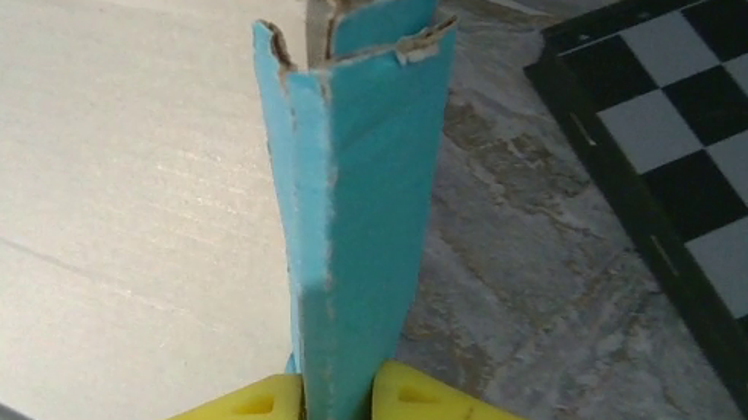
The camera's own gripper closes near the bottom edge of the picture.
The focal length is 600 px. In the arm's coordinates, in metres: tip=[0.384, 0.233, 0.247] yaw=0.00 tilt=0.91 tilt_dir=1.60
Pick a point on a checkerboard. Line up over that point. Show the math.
Checkerboard: at (675, 87)
Where the gripper would land: (331, 400)
Offset right in the picture ≈ 0.185 m
Offset up in the picture ≈ 0.174 m
Picture right, in the arm's axes = (cos(yaw), sin(yaw)) = (cos(0.00), sin(0.00)) = (1.000, 0.000)
Picture up, in the arm's axes = (-sin(yaw), cos(yaw)) = (0.000, 1.000)
Move = offset right · picture right + offset up · picture up = 0.185 · (1.000, 0.000) + 0.174 · (0.000, 1.000) = (0.185, 0.174) m
New position = tip + move = (0.384, 0.233) + (0.185, 0.174) = (0.569, 0.407) m
Distance to move = √(0.185² + 0.174²) = 0.254 m
Lined up already (within 0.02 m)? 0.254 ≥ 0.02, so no
